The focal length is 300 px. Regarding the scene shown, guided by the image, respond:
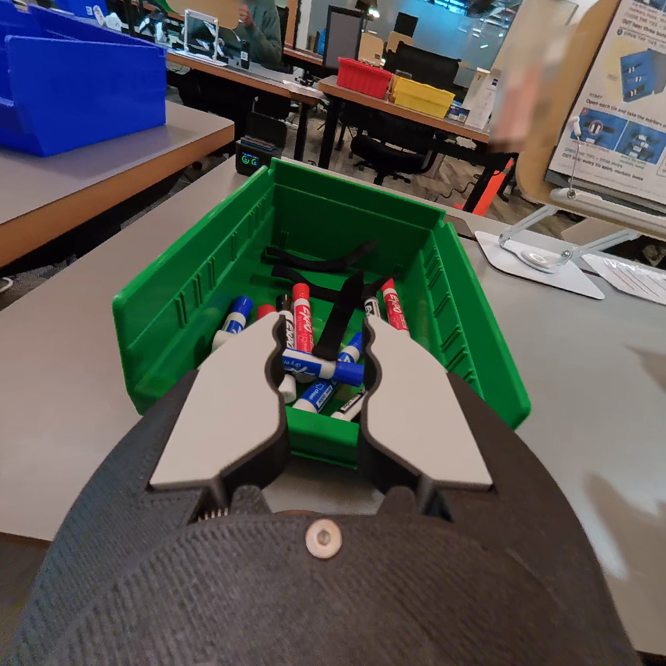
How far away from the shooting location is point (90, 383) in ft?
0.679

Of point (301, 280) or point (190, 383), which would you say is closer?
point (190, 383)

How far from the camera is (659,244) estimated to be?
2307mm

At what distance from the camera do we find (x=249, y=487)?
60mm

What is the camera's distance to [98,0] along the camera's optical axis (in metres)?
1.658

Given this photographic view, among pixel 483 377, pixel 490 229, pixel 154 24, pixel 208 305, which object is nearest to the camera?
pixel 483 377

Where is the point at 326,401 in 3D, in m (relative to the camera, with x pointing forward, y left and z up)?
(0.230, 0.005, -0.054)

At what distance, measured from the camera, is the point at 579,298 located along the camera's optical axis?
1.722 ft

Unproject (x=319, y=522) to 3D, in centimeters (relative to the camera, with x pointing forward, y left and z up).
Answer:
(5.2, 0.3, -3.4)

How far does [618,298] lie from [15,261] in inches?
34.99

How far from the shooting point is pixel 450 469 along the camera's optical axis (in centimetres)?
6.5

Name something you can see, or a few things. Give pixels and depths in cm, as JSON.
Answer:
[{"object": "green bin", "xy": [190, 301], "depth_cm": 20.0}, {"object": "grey table", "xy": [53, 385], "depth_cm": 19.9}, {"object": "blue marker", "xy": [319, 368], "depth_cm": 22.4}]

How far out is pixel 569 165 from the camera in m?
0.416

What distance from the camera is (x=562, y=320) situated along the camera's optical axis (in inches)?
17.79

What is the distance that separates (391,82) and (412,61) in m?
0.728

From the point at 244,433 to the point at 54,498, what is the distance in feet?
0.555

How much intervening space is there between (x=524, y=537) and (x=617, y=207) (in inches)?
21.97

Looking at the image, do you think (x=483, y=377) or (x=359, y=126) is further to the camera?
(x=359, y=126)
